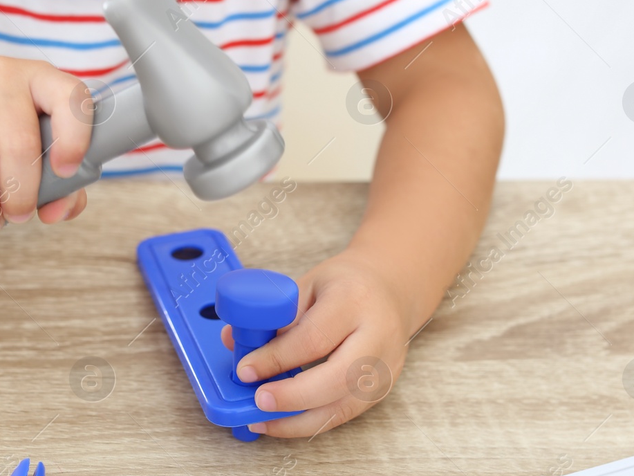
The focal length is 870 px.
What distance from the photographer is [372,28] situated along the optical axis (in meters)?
0.79

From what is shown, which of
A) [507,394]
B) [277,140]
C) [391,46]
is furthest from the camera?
[391,46]

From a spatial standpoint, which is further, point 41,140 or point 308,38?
point 308,38

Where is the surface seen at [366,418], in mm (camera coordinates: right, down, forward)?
(28, 106, 514)

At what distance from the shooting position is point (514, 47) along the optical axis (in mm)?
1652

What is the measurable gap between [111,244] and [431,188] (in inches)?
9.8

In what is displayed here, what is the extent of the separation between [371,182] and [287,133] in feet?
1.50

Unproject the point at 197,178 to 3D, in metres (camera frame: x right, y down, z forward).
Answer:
(-0.06, -0.03, 0.44)

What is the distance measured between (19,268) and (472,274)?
33 centimetres

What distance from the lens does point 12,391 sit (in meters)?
0.49

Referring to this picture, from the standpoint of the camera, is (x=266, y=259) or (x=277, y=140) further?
(x=266, y=259)

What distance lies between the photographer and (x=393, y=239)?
627 mm

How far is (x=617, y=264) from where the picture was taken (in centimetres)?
68

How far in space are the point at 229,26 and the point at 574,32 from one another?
941 mm

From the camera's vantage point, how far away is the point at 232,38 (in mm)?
865

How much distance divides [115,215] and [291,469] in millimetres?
281

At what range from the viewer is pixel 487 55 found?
1.65 meters

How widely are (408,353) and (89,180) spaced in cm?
24

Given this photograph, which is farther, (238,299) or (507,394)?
(507,394)

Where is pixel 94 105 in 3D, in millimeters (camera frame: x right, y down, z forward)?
(-118, -70, 451)

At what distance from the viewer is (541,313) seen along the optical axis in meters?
0.62

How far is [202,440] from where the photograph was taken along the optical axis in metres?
0.48

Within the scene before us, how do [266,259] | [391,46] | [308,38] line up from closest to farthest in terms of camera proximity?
[266,259], [391,46], [308,38]
